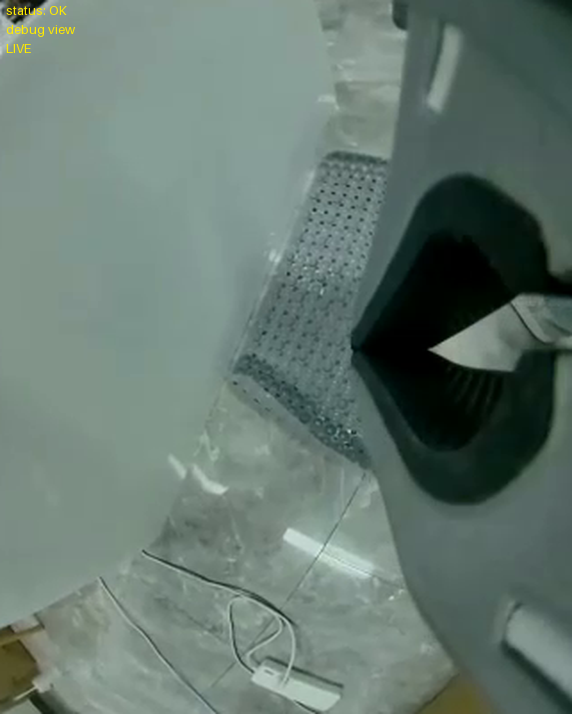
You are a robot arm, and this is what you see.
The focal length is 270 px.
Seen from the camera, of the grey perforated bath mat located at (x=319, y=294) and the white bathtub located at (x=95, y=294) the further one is the grey perforated bath mat.
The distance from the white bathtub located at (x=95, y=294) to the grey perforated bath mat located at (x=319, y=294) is 43.3 centimeters.
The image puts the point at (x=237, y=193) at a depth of 40.1 centimeters.
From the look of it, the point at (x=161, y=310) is 32.8 centimeters from the camera.
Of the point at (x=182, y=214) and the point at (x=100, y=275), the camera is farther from the point at (x=182, y=214).
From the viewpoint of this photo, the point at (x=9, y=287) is 13.5 centimeters away.
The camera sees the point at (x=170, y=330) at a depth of 35.8 centimeters.
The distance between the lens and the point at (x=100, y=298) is 22.9 centimeters.
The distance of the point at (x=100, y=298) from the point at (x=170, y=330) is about 13.3 centimeters.
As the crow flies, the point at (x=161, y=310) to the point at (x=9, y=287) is 19.8 centimeters.
